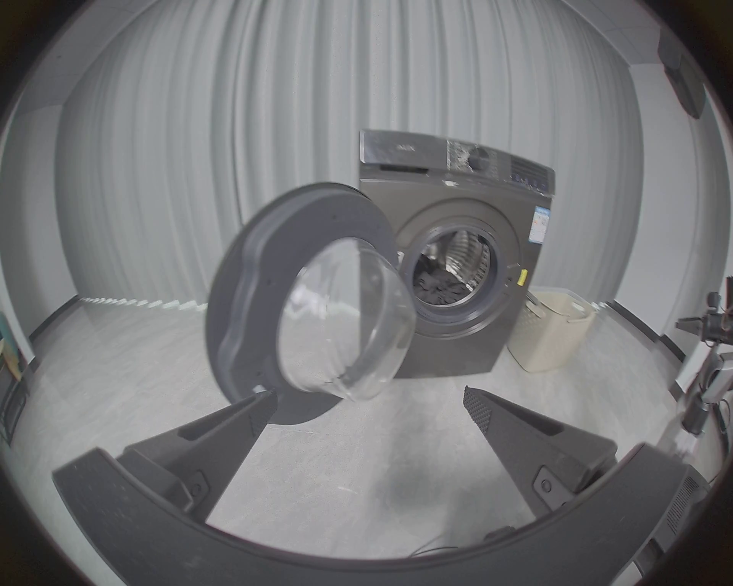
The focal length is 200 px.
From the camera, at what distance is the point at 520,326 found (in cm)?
81.2

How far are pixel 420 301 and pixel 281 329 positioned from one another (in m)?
0.535

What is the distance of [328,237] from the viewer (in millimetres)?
267

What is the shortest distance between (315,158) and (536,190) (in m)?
0.900

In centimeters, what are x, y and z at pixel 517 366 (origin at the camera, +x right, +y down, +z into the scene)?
(75.6, 36.9, 79.7)

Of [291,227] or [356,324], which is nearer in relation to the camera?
[291,227]

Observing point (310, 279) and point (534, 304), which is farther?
point (534, 304)

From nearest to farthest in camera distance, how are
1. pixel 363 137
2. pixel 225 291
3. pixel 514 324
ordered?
1. pixel 225 291
2. pixel 363 137
3. pixel 514 324

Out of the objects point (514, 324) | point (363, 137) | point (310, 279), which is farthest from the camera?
point (514, 324)

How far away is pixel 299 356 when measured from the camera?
254 millimetres

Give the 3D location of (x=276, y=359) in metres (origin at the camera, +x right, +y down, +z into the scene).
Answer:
(-0.119, 0.089, 0.244)

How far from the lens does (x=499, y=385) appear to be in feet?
2.339

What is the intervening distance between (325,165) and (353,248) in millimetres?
811

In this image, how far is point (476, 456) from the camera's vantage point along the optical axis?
469 millimetres

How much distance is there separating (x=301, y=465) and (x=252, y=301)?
0.580 m

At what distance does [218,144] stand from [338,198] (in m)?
1.064

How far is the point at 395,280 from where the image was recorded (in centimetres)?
37.0

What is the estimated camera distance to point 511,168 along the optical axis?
40.0 centimetres

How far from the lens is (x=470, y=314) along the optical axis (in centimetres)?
62.5

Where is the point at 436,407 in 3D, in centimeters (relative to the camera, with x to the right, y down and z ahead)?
(26.5, 43.0, 65.5)

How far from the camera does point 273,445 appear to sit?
0.508 m

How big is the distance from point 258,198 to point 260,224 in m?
0.937

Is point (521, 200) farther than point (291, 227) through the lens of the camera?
Yes
